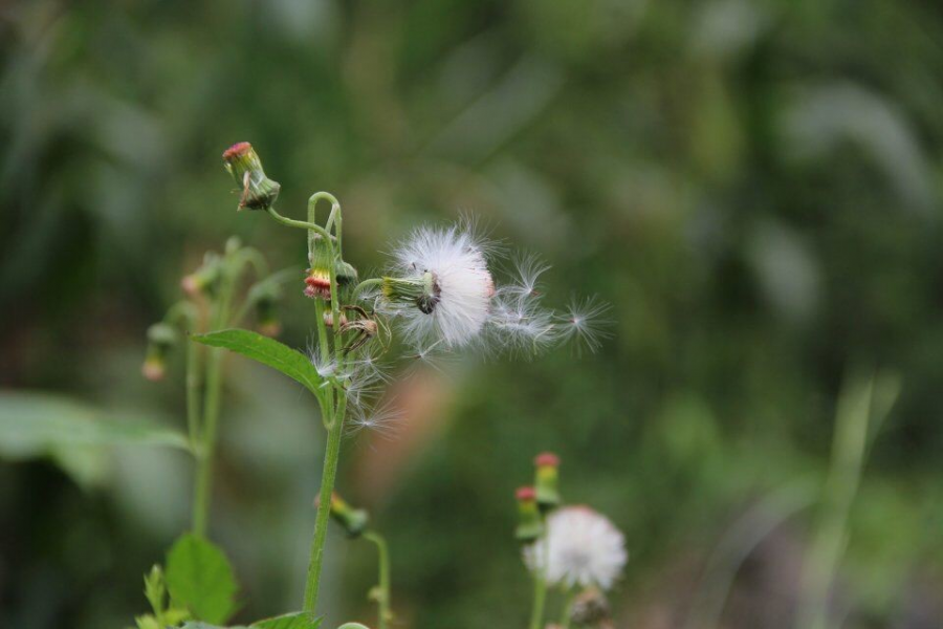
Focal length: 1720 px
Prompt: who is bigger, the dandelion-like seedhead at pixel x=474, y=299 or the green flower bud at pixel x=250, y=177?
Response: The dandelion-like seedhead

Prompt: Does the dandelion-like seedhead at pixel x=474, y=299 measure wider than 3.3 cm across? Yes or no?
Response: No

Prompt: How wide must the gripper open to fit around the white feathery seed at pixel x=451, y=284, in cm?
Response: 2.2 cm

